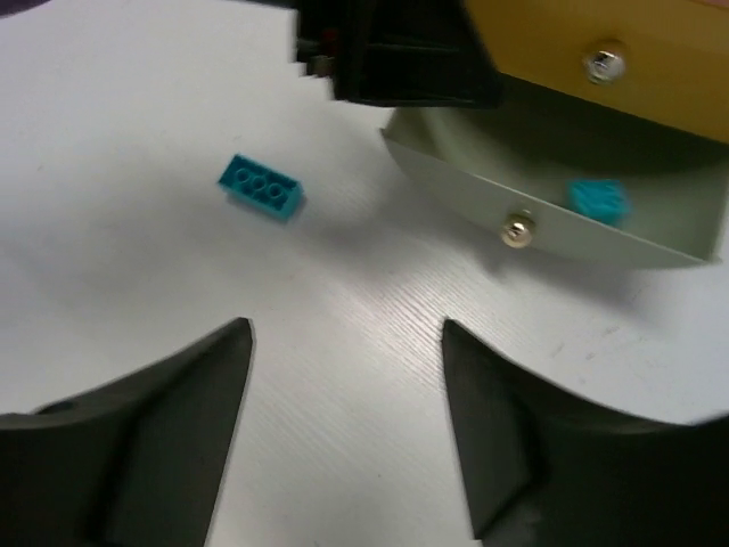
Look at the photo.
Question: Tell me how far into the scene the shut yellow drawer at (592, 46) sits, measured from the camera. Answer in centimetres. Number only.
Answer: 24.6

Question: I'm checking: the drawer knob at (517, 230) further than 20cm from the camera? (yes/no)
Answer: yes

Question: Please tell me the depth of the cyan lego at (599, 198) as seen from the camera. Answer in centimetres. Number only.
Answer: 30.4

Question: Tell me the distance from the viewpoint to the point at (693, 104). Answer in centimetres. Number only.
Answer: 25.3

